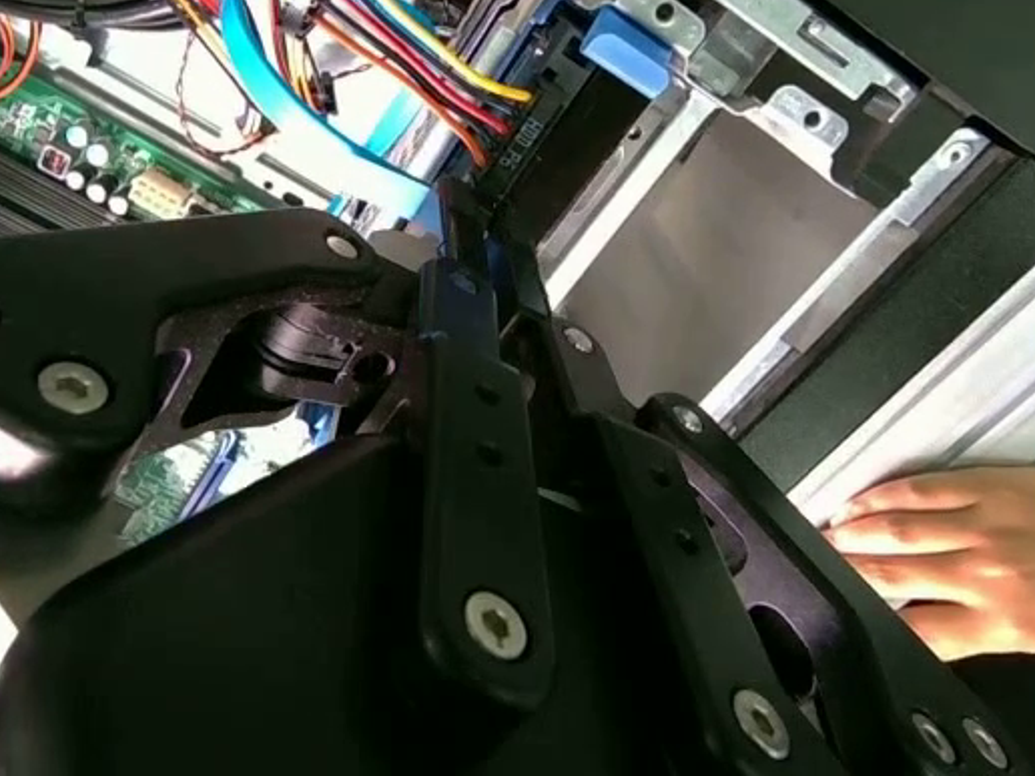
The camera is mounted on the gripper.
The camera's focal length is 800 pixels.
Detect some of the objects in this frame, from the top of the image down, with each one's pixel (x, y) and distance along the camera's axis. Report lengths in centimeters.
blue plastic latch: [614, 43]; 14.2 cm
green circuit board: [159, 488]; 38.3 cm

